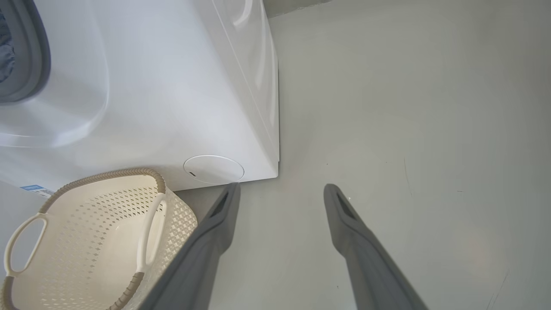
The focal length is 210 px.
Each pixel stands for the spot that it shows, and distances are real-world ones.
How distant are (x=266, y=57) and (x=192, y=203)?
34.8cm

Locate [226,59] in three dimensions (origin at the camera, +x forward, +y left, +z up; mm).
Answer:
(219, 52, 101)

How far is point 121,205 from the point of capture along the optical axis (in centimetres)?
43.8

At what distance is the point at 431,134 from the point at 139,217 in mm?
640

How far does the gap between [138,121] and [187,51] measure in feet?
0.435

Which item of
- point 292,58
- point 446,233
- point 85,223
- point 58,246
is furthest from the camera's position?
point 292,58

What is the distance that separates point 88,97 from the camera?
25.4 centimetres

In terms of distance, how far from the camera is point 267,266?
0.353 meters

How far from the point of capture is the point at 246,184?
44.6 cm

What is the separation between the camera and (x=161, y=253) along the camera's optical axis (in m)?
0.288

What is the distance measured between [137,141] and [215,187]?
0.191 metres

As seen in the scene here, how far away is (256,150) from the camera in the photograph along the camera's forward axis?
1.079 ft

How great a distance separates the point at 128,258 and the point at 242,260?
26.0 cm

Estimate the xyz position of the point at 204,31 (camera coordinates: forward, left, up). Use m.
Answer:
(0.182, 0.063, 0.110)

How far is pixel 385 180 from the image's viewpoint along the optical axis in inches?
14.89

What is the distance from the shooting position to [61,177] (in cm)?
39.3

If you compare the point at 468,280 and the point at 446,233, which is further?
the point at 446,233

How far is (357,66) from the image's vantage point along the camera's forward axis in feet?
1.802

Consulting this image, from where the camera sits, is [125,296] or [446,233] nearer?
[125,296]

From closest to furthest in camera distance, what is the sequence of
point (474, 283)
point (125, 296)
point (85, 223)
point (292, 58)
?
point (125, 296) → point (474, 283) → point (85, 223) → point (292, 58)

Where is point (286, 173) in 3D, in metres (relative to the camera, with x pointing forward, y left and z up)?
(0.434, -0.023, -0.038)

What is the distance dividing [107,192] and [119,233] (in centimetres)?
12.9

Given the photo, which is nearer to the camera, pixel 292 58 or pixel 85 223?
pixel 85 223
